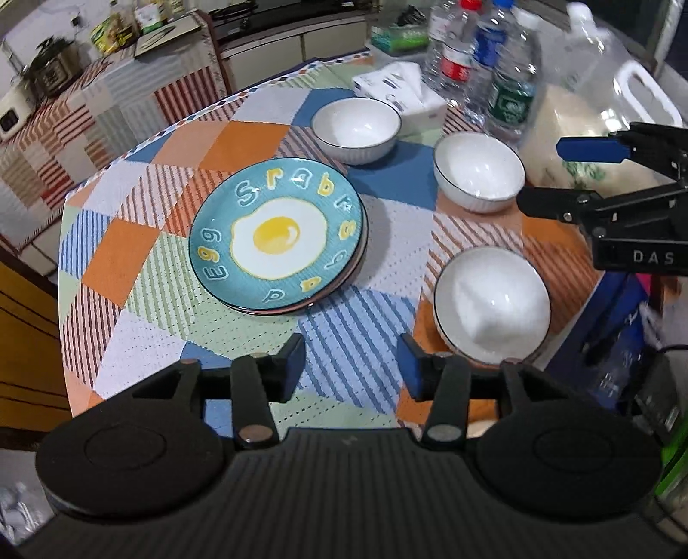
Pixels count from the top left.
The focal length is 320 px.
Operator: Find the real distance, not the image one, between the tissue pack @ x=409, y=95 and the surface at x=543, y=337. Roughly is fine. Use a full sentence.
Robot: Measured in 3D, the distance from the tissue pack @ x=409, y=95 to the surface at x=543, y=337 is 38 cm.
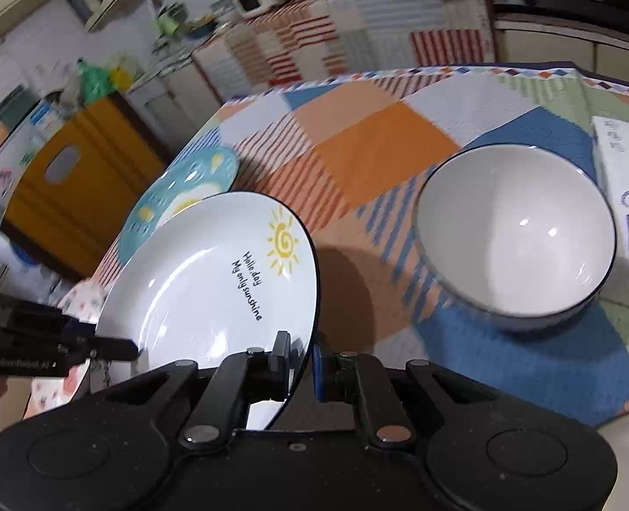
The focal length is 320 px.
Operator: Find the real distance, not the image one, between the orange cabinet @ x=71, y=191 and the surface at x=88, y=248. Roughly is fine. Use a full sentence.
Robot: Measured in 3D, the distance from the orange cabinet @ x=71, y=191 to the surface at x=88, y=248 is 13 cm.
